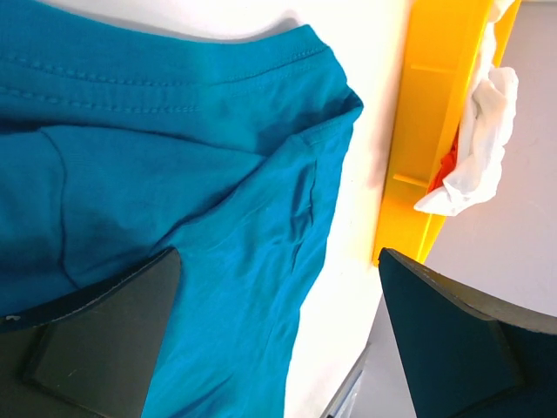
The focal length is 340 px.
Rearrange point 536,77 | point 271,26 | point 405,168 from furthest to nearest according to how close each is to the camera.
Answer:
1. point 536,77
2. point 405,168
3. point 271,26

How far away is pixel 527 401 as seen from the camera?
0.06 m

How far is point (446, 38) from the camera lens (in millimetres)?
297

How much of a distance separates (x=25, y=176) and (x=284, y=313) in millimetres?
217

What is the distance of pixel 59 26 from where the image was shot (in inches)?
3.62

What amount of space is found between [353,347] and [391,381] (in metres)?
0.27

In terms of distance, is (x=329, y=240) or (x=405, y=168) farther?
(x=405, y=168)

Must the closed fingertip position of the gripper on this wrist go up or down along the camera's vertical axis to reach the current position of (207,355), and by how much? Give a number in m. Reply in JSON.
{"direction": "down", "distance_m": 0.062}

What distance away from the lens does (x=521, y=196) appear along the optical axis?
0.55 m

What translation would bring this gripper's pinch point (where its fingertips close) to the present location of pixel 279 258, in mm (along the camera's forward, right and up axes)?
(82, 6, -10)

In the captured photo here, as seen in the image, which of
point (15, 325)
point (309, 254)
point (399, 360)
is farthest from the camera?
point (399, 360)

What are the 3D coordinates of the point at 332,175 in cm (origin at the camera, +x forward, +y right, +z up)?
(26.1, 4.6, 3.3)

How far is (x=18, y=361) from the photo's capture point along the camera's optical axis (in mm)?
61

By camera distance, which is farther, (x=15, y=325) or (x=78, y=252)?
(x=78, y=252)

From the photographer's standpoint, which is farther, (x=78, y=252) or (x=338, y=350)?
(x=338, y=350)

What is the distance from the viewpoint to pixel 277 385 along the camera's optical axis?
31.2 cm

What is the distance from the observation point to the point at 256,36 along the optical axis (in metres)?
0.15

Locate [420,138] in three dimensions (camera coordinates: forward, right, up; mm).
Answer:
(358, 158, 85)

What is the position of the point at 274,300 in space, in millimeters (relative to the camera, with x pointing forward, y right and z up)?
(246, 1, -59)

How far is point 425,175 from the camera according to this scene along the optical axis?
1.220 ft

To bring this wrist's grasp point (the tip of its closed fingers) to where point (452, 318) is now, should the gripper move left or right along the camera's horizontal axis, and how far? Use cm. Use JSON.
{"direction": "right", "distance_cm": 4.7}

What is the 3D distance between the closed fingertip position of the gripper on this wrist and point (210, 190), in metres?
0.04

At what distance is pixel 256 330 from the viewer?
9.20 inches

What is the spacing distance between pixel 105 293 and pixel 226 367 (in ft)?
0.48

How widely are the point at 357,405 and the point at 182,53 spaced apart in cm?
99.6

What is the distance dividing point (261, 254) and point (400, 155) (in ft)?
0.83

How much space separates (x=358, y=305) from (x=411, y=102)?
327 millimetres
